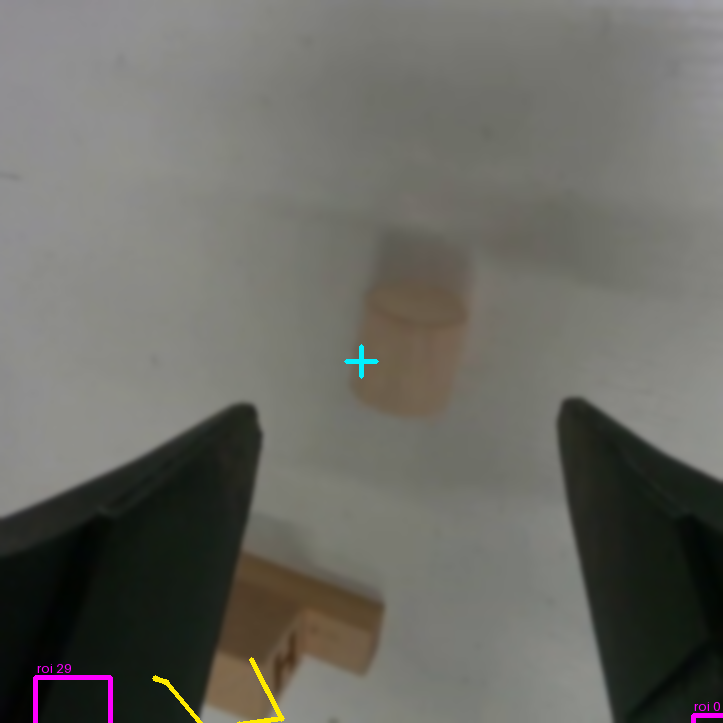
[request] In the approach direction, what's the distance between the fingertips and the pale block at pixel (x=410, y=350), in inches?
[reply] 1.3 in.
